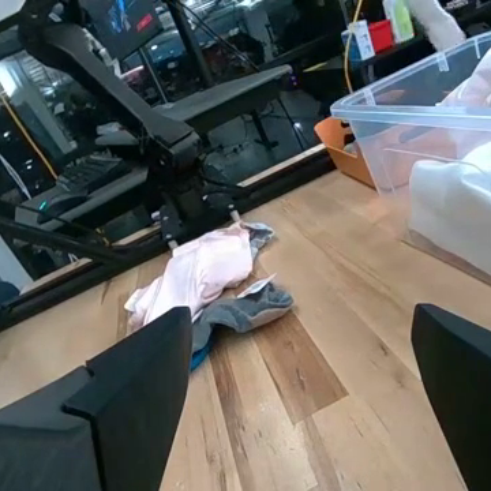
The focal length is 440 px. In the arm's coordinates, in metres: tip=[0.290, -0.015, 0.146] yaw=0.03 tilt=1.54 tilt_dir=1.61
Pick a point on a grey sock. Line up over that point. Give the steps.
Grey sock: at (248, 313)
Going straight down, the gripper lands: below the picture
Gap right in the picture ≈ -0.090 m
Gap up in the picture ≈ 0.264 m
Picture right, in the arm's axes = (cos(yaw), sin(yaw)) = (cos(0.03), sin(0.03)) = (1.000, 0.030)
Picture up, in the arm's axes = (-sin(yaw), cos(yaw)) = (-0.030, 1.000)
Move = gap right × picture right + gap up × picture up = -0.090 × (1.000, 0.030) + 0.264 × (-0.030, 1.000) = (-0.098, 0.261) m
Goal = tip + move = (0.290, -0.015) + (-0.098, 0.261) = (0.192, 0.246) m
Length of the move = √((-0.098)² + 0.261²) = 0.279 m
Already lined up (within 0.02 m)? 0.279 ≥ 0.02, so no
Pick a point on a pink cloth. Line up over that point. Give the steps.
Pink cloth: at (209, 265)
Going straight down, the gripper lands: below the picture
Gap right in the picture ≈ -0.136 m
Gap up in the picture ≈ 0.369 m
Picture right, in the arm's axes = (cos(yaw), sin(yaw)) = (cos(0.03), sin(0.03)) = (1.000, 0.030)
Picture up, in the arm's axes = (-sin(yaw), cos(yaw)) = (-0.030, 1.000)
Move = gap right × picture right + gap up × picture up = -0.136 × (1.000, 0.030) + 0.369 × (-0.030, 1.000) = (-0.147, 0.365) m
Goal = tip + move = (0.290, -0.015) + (-0.147, 0.365) = (0.143, 0.350) m
Length of the move = √((-0.147)² + 0.365²) = 0.393 m
Already lined up (within 0.02 m)? 0.393 ≥ 0.02, so no
